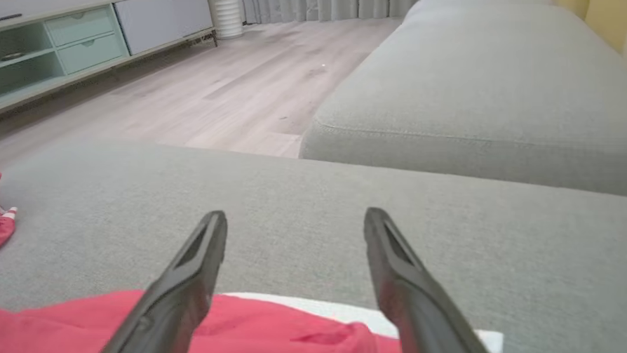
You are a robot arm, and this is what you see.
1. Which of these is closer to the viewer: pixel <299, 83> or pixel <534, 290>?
Pixel <534, 290>.
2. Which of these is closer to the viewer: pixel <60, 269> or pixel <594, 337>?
Pixel <594, 337>.
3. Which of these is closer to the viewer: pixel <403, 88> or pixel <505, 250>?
Pixel <505, 250>.
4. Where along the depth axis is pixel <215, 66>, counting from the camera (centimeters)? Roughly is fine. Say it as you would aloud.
Two hundred forty-eight centimetres.
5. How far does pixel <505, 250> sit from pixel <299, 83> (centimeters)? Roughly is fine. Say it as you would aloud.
One hundred seventy-nine centimetres.
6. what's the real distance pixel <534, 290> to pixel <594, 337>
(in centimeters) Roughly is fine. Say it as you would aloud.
Four centimetres.
